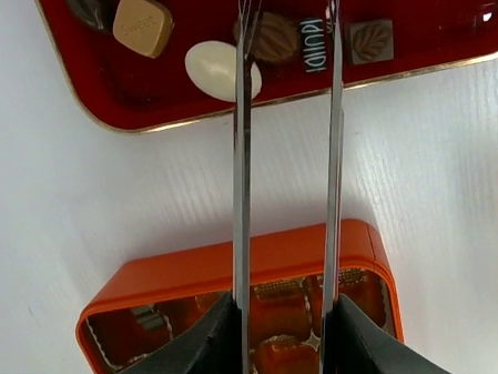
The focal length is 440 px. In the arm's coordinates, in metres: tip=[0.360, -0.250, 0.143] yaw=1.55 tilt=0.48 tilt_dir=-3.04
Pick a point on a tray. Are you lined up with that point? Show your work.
Tray: pixel (437, 47)
Where the gripper would land: (298, 199)
Offset right in the image ≈ 0.070 m
Offset up in the image ≈ 0.085 m
Image right, in the arm's axes = (cos(yaw), sin(yaw)) = (cos(1.55), sin(1.55)) = (0.021, 1.000)
Image up, in the arm's axes = (-sin(yaw), cos(yaw)) = (-1.000, 0.021)
Move = offset right × image right + offset up × image up = 0.070 × (0.021, 1.000) + 0.085 × (-1.000, 0.021) = (-0.084, 0.072) m
Target = tip + move = (0.360, -0.250) + (-0.084, 0.072) = (0.276, -0.178) m
Distance to move = √((-0.084)² + 0.072²) = 0.111 m
Lined up (within 0.02 m)? 0.111 ≥ 0.02, so no
